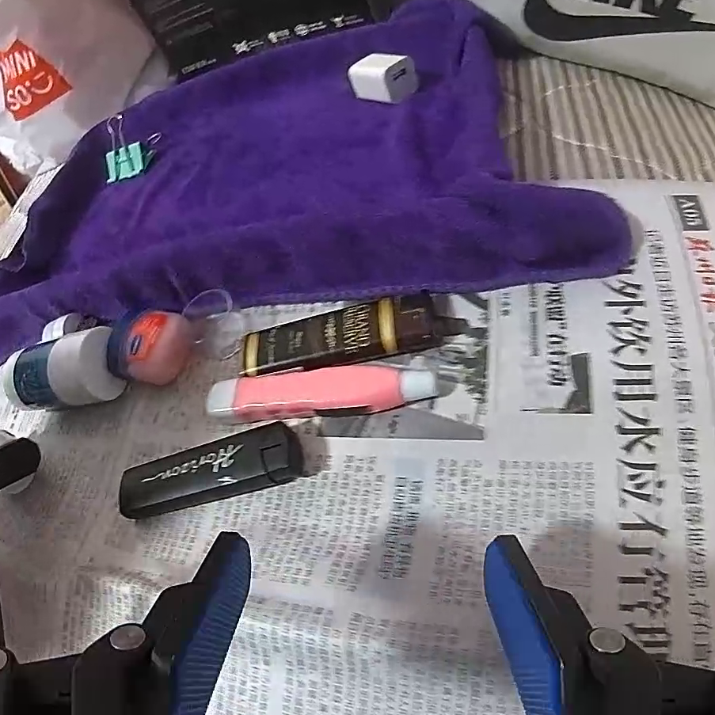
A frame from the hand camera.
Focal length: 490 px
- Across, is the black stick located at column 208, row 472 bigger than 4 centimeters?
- no
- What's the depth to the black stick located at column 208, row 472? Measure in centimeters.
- About 17.0 centimeters.
